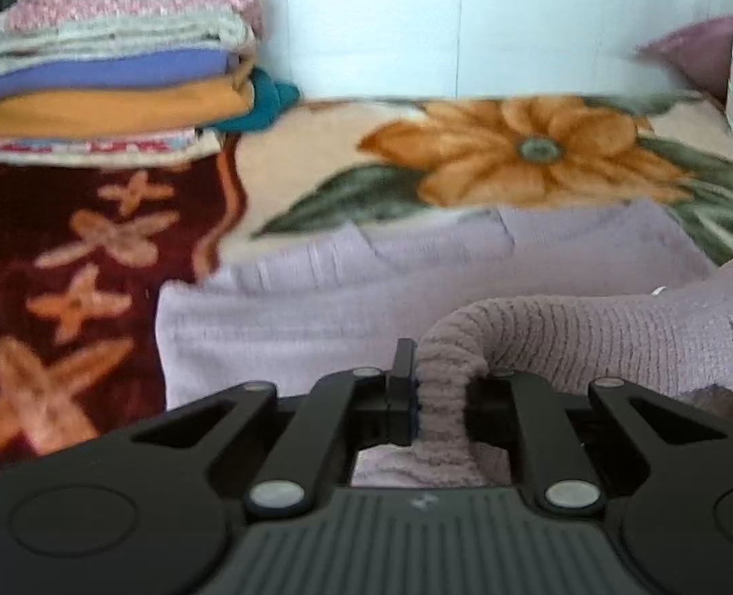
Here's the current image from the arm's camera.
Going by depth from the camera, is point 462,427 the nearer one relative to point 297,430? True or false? false
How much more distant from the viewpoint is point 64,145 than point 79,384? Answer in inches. ~11.2 inches
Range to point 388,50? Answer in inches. ~34.1 inches
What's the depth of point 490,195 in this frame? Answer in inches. ~23.7 inches
